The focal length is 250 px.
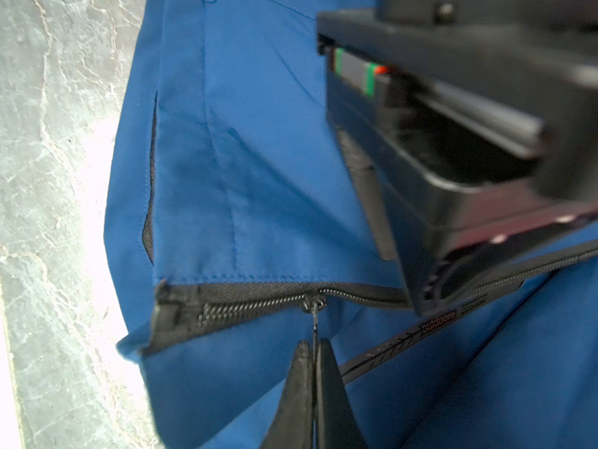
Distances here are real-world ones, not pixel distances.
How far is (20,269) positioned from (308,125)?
182 mm

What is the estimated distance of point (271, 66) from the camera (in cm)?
14.2

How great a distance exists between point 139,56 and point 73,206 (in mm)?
95

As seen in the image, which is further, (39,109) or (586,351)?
(39,109)

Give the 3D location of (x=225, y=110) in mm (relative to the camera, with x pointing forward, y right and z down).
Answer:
(142, -41, -59)

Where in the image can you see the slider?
[314, 302]

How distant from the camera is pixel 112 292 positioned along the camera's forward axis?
0.163 m

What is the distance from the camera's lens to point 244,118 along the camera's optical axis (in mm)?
137

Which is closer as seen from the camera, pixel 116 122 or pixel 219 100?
pixel 219 100

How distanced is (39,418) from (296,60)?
239 mm

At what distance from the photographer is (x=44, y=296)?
15.8 cm

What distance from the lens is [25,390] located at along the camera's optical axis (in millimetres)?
155

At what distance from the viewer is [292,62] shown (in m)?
0.140

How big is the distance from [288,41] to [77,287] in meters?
0.184

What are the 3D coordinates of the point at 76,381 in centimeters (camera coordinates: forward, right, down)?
(15.9, -13.0, 8.6)

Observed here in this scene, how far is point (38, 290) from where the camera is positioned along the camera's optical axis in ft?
0.517

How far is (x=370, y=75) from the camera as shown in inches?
2.55
